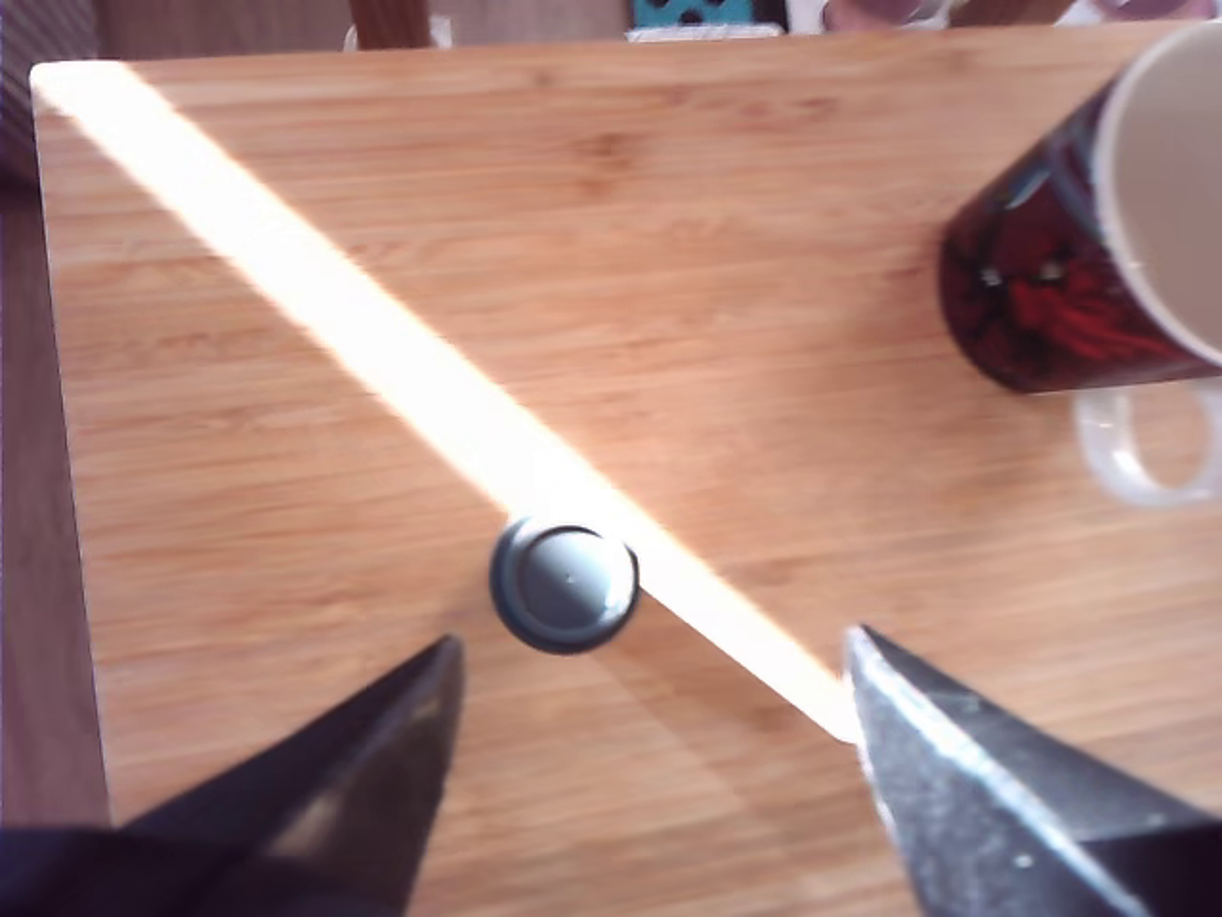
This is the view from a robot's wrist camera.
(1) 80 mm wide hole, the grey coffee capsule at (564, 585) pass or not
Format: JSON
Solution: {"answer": true}
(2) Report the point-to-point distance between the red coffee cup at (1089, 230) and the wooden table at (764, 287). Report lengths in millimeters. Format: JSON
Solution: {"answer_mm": 88}
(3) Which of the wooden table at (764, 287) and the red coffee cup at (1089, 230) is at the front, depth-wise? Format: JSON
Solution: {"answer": "red coffee cup"}
